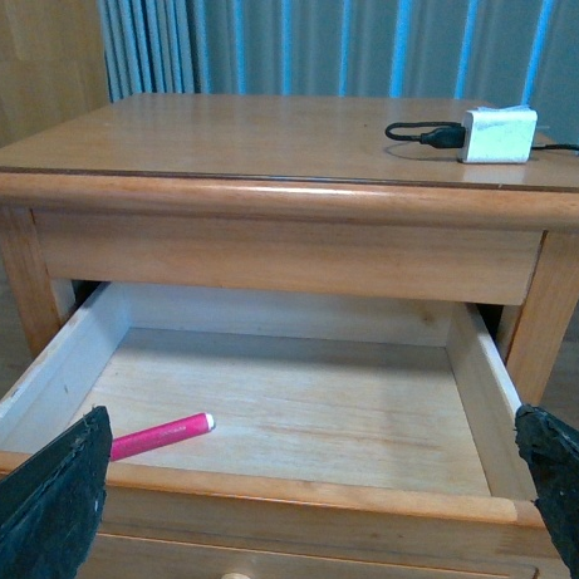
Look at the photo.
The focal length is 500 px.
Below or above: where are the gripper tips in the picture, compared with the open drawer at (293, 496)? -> Above.
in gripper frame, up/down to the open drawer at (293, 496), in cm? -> Down 12.2 cm.
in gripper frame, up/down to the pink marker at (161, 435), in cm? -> Down 21.4 cm.
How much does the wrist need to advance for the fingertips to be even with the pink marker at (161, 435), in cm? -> 21.3 cm.
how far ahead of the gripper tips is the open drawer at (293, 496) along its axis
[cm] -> 8.1 cm.
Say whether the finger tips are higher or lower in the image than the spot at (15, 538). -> Higher.
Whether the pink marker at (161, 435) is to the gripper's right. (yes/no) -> No.
